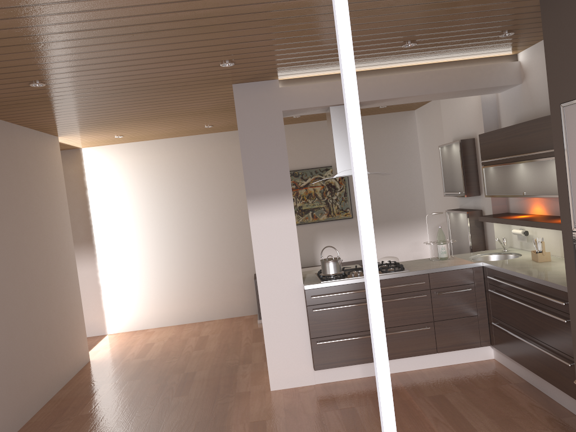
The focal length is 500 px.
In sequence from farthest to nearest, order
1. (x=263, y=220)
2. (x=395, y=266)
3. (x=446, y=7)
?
(x=395, y=266)
(x=263, y=220)
(x=446, y=7)

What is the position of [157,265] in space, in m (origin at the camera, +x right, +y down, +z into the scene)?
(-1.88, 0.71, 7.22)

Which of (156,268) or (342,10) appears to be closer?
(342,10)

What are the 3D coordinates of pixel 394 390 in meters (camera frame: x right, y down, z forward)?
(0.88, 1.44, 4.10)

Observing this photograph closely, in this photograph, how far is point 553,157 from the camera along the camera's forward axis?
358 cm

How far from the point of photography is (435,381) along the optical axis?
4184mm

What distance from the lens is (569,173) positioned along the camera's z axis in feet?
9.75

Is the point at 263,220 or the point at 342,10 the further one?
the point at 263,220

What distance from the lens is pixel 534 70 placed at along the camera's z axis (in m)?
4.22

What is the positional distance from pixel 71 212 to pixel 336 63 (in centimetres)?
482

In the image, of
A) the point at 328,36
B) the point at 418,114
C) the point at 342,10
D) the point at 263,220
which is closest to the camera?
the point at 342,10

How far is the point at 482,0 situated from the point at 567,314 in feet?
6.68

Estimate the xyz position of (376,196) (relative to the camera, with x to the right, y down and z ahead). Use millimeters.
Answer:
(1309, -287, 7371)

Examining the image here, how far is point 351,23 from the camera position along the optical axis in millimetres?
3049

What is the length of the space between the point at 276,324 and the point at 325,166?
341cm

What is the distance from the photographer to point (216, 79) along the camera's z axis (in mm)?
4045

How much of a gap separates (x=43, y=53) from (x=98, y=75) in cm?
60

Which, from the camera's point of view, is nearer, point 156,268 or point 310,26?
point 310,26

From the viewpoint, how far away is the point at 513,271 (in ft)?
12.7

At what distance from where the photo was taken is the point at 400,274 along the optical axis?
172 inches

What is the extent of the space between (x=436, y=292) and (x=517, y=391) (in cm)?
99

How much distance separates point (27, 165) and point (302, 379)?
3420 millimetres

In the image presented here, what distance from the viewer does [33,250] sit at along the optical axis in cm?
490
